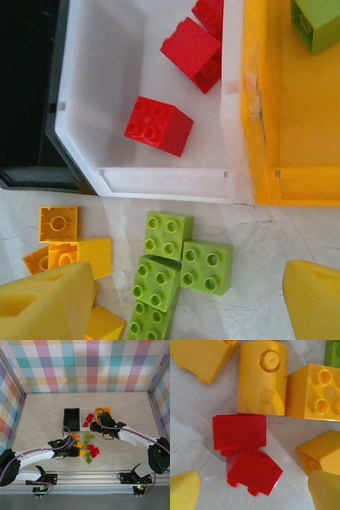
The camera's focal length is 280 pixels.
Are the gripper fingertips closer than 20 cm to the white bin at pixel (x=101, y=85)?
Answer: yes
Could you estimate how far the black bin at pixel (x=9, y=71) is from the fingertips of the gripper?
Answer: approx. 27.3 cm
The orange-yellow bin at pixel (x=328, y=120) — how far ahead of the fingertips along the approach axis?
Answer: approx. 11.2 cm
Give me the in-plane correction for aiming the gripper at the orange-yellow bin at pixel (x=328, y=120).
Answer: right 9.4 cm, then up 2.1 cm
